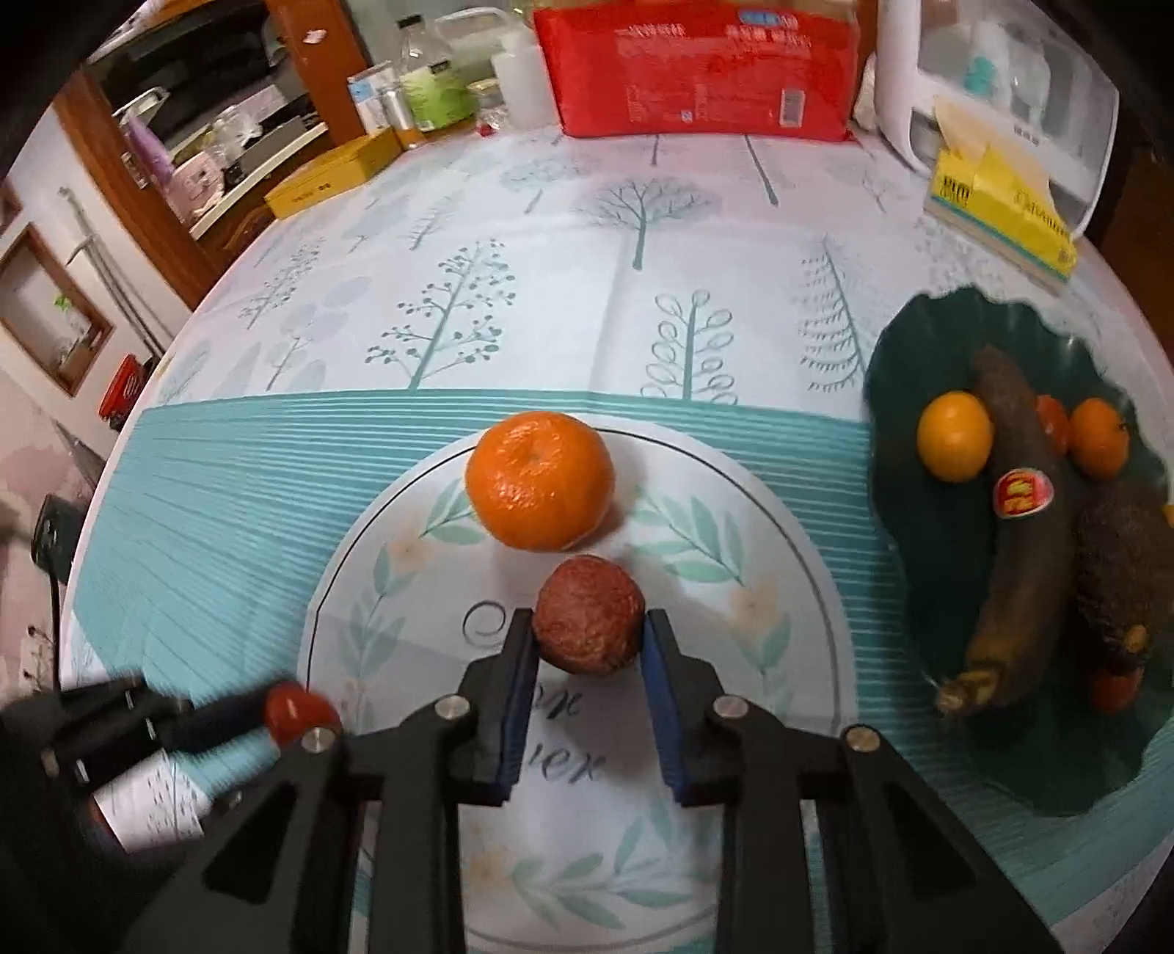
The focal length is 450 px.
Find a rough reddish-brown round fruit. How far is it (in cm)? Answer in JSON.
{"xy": [588, 613], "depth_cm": 10.3}
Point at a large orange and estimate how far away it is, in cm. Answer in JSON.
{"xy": [540, 480], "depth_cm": 12.5}
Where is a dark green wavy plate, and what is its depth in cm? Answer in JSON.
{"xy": [917, 352], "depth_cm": 14.0}
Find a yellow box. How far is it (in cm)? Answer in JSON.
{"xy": [330, 177], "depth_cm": 36.9}
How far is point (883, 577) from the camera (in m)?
0.126
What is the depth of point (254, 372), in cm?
24.0
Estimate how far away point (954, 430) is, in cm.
11.3
